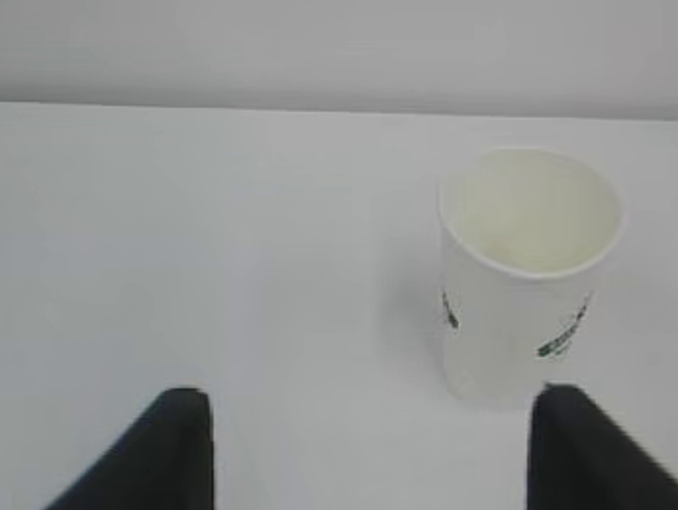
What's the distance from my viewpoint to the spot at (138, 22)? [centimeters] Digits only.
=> 64.8
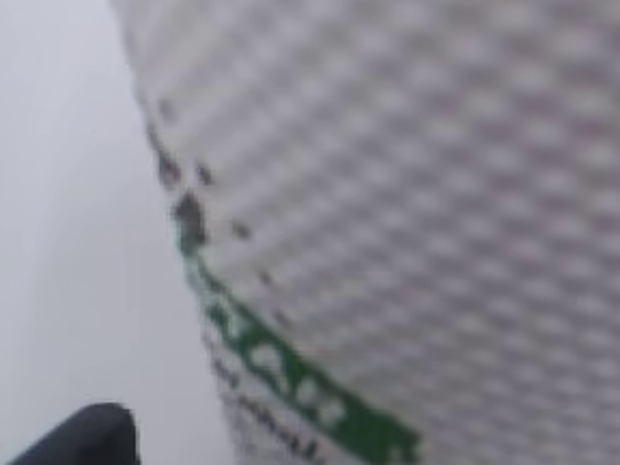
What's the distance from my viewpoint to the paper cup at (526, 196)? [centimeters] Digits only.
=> 5.9
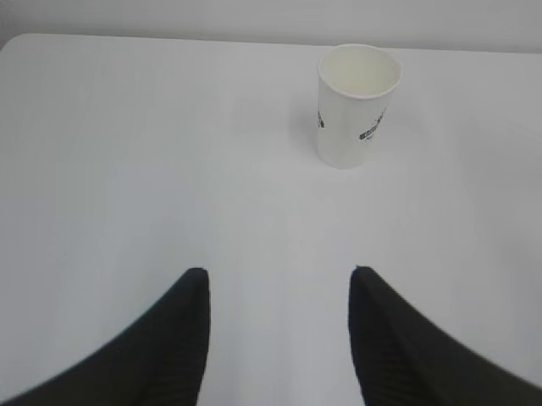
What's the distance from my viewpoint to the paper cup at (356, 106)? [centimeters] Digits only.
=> 39.7
